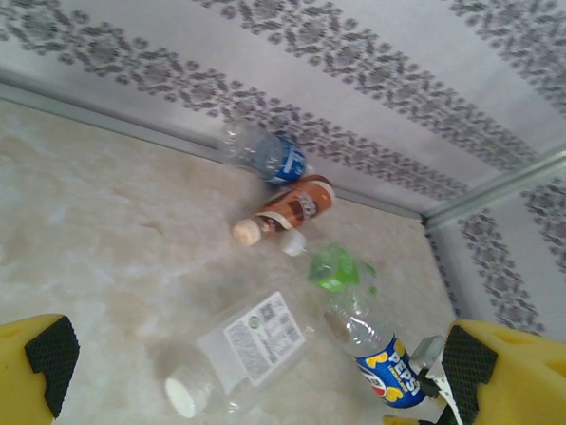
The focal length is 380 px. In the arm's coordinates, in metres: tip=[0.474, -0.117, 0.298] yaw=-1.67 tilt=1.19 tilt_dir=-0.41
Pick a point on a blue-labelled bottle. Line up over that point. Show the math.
Blue-labelled bottle: pixel (387, 373)
Where the gripper would land: (29, 423)
Offset right in the image: about 0.309 m
Offset up in the image: about 0.057 m
Image right, in the arm's axes = (cos(yaw), sin(yaw)) = (cos(-1.67), sin(-1.67)) = (-0.099, -0.995)
Image up, in the arm's axes = (-sin(yaw), cos(yaw)) = (0.995, -0.099)
Move = offset right * image right + offset up * image up = 0.309 * (-0.099, -0.995) + 0.057 * (0.995, -0.099) = (0.026, -0.313) m
Goal = tip + move = (0.474, -0.117) + (0.026, -0.313) = (0.500, -0.430) m
Distance to move = sqrt(0.026^2 + (-0.313)^2) = 0.314 m
Already lined up (within 0.02 m)? 0.314 >= 0.02, so no
